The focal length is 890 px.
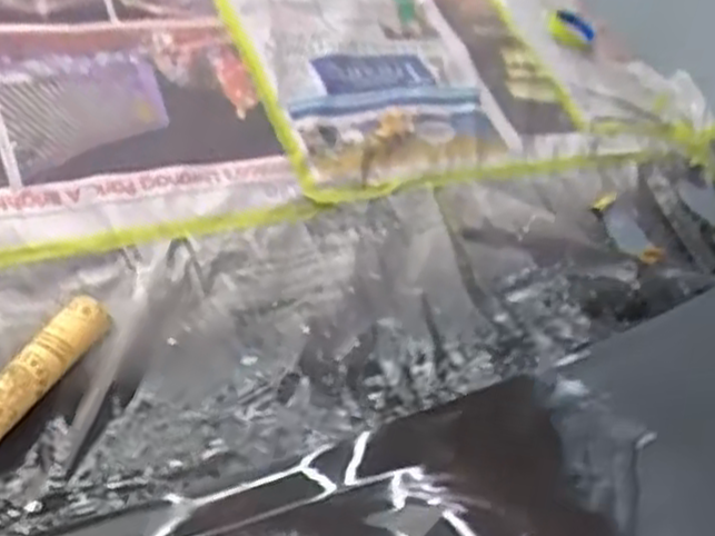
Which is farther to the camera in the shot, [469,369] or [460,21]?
[460,21]

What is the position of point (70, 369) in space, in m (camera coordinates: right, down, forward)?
(-0.239, 0.085, 0.745)

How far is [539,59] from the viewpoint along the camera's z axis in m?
1.011

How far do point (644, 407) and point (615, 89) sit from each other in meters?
0.462

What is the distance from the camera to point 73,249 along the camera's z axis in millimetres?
814

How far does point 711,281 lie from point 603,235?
0.137 m

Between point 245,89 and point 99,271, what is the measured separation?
258 millimetres

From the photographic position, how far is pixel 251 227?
0.889 m

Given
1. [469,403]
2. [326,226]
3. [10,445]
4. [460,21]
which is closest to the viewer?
[10,445]

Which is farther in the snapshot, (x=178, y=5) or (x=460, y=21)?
(x=460, y=21)

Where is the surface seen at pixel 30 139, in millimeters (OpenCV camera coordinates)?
(-305, -120, 834)

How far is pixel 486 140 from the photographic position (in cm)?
103.8

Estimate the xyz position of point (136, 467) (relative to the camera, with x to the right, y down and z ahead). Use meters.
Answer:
(-0.176, 0.159, 0.711)

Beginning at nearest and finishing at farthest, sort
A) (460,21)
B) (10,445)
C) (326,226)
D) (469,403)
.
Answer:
(10,445)
(469,403)
(326,226)
(460,21)

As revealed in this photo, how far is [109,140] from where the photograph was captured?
86.4cm

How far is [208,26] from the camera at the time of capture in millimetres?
913

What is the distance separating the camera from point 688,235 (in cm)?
106.6

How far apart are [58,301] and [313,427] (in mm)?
249

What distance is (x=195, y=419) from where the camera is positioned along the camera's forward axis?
0.755m

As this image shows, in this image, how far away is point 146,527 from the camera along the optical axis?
2.191 feet

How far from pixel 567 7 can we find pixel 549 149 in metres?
0.169

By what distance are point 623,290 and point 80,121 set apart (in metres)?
0.601

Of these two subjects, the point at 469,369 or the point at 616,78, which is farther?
the point at 616,78
